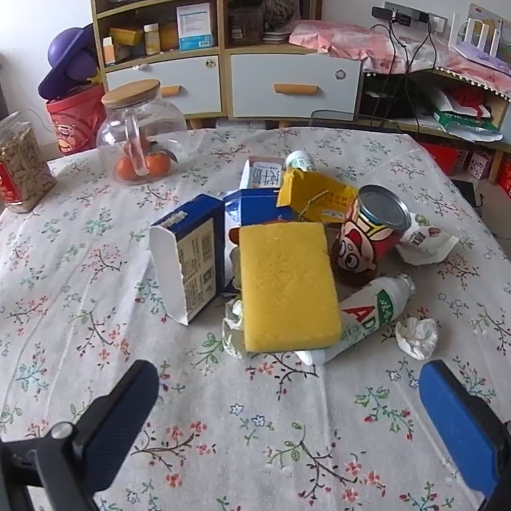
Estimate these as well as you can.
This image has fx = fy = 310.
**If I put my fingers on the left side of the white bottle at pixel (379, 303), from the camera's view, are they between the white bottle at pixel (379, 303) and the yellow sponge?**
Yes

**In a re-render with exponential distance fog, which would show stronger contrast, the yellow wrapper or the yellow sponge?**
The yellow sponge

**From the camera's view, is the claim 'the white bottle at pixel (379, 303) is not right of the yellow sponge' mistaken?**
Yes

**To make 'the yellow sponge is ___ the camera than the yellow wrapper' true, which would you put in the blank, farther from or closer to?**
Closer to

